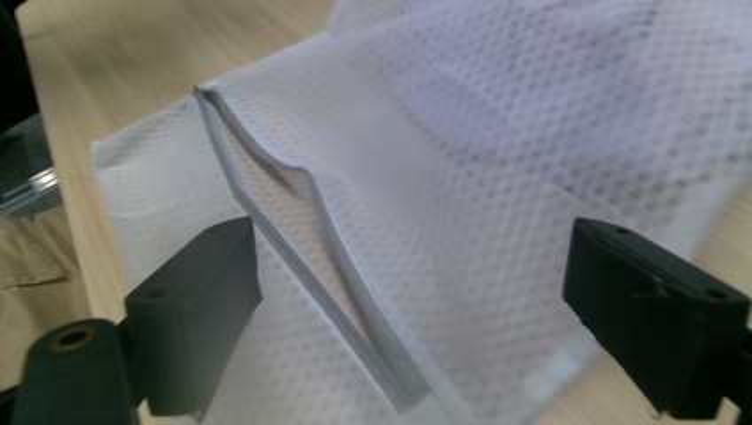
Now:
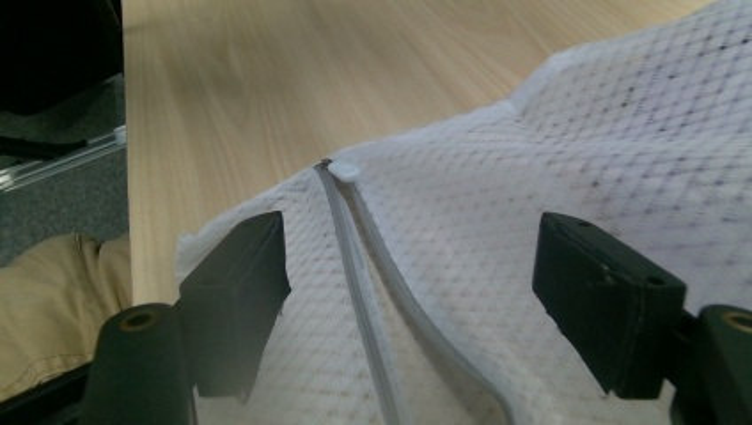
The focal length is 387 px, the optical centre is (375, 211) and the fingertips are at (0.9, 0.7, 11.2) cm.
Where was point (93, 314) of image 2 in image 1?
[36, 251]
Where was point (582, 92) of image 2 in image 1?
[363, 12]
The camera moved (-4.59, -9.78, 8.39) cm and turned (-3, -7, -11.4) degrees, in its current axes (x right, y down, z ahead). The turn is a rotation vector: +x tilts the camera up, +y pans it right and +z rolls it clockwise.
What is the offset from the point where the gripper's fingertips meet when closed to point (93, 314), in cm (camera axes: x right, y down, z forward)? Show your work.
In image 1: (36, 251)
Lens distortion: small
Corrected for the turn = (36, 251) rotated by (3, 7, 11.4) degrees = (112, 171)
Shift in y = 171 - 314 = -143 px
Pixels from centre = 171 - 211 = -40 px
Depth = (focal length * move down - pixels from centre * move ahead) / shift = (387 * (-9.78) - (-40) * 8.39) / (-143) = (-3784.86 - (-335.6)) / (-143) = -3449.26 / (-143) = 24.1 cm
Right of the camera ~ -17.8 cm
Down from the camera ~ 6.5 cm
Offset = (right, down, depth) - fingertips = (-17.8, 6.5, 24.1) - (0.9, 0.7, 11.2) = (-18.7, 5.8, 12.9) cm
Would the fingertips close on that exact spot? no
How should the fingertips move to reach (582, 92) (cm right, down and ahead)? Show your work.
In image 1: (363, 12)
Lens distortion: small
Corrected for the turn = (363, 12) rotated by (3, 7, 11.4) degrees = (454, -10)
Shift in x = 454 - 582 = -128 px
Pixels from centre = 454 - 375 = 79 px
Depth = (focal length * move right - pixels from centre * move ahead) / shift = (387 * (-4.59) - 79 * 8.39) / (-128) = (-1776.33 - 662.81) / (-128) = -2439.14 / (-128) = 19.1 cm
Right of the camera = (x - centre x) * depth / focal length = (582 - 375) * 19.1 / 387 = 10.2 cm
Down from the camera = (y - centre y) * depth / focal length = (92 - 211) * 19.1 / 387 = -5.9 cm
Offset = (right, down, depth) - fingertips = (10.2, -5.9, 19.1) - (0.9, 0.7, 11.2) = (9.3, -6.6, 7.9) cm
Would the fingertips close on that exact spot? no
